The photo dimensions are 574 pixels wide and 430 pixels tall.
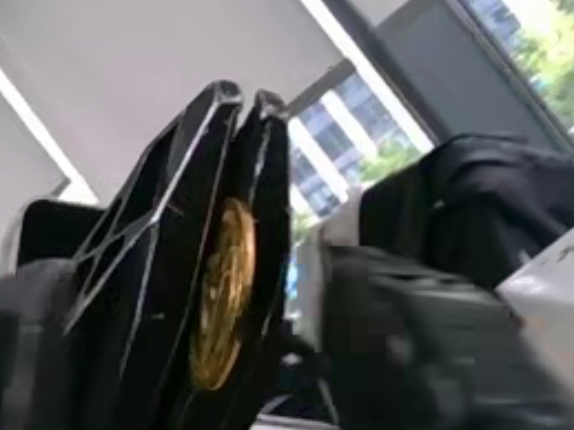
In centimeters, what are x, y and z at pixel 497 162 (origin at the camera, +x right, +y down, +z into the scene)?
(20.6, -5.3, 94.0)

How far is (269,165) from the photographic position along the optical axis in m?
0.109

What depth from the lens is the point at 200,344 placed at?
0.112 meters

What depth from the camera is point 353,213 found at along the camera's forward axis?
964 millimetres

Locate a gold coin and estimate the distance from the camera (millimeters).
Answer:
[224,293], 108 millimeters

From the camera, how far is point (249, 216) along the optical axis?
0.353 ft

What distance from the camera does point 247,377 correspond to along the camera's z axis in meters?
0.113

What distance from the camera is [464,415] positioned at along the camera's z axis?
0.071 metres

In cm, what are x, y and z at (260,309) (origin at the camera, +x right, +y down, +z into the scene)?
(-0.3, 1.1, 10.8)

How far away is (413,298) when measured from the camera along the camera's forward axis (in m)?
0.084

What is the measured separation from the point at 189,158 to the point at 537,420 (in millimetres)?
54

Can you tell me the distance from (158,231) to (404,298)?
0.121 ft

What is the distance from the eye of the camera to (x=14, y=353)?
0.234ft
